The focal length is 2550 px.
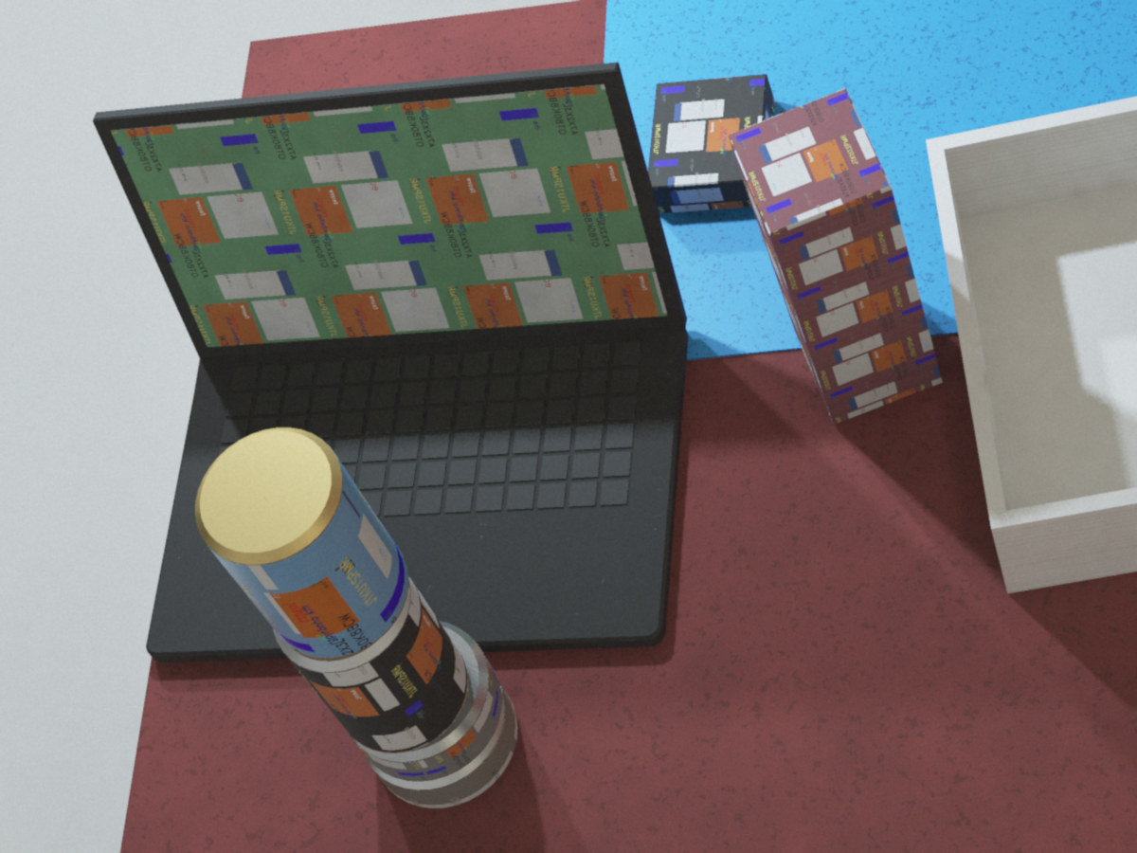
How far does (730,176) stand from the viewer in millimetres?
1557

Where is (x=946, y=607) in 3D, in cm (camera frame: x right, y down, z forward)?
(20.8, 10.0, 140.5)

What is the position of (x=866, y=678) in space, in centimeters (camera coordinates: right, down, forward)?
(16.3, 13.8, 139.6)

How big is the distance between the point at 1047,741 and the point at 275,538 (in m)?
0.437

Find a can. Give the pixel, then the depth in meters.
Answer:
(302,542), 1.187 meters

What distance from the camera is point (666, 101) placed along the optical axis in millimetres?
1600

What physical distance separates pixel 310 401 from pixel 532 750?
11.10 inches

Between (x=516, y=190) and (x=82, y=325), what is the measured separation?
50.15 inches

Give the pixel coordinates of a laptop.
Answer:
(429, 340)

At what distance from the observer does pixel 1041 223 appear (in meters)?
1.512

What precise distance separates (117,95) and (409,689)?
1632 millimetres

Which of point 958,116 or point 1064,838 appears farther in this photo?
point 958,116

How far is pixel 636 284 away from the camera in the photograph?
1512mm

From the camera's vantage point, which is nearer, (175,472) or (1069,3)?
(1069,3)

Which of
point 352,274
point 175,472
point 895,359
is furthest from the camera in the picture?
point 175,472

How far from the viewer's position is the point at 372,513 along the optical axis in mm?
1248

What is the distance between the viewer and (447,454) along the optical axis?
1526 mm

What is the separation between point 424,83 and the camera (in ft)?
4.699

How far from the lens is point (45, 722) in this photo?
2.415 metres
